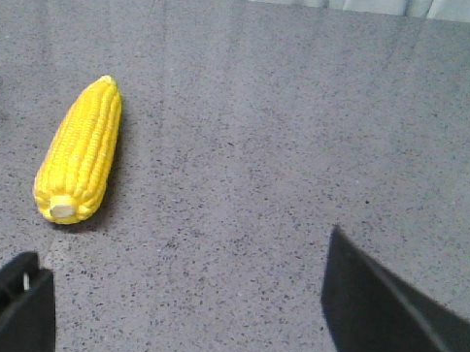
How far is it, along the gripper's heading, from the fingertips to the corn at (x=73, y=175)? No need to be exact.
Estimated 20 centimeters.
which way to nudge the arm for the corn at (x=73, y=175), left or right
Left, no doubt.
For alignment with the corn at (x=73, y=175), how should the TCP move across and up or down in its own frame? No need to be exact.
You'd move 8 centimeters to the left and 6 centimeters down.
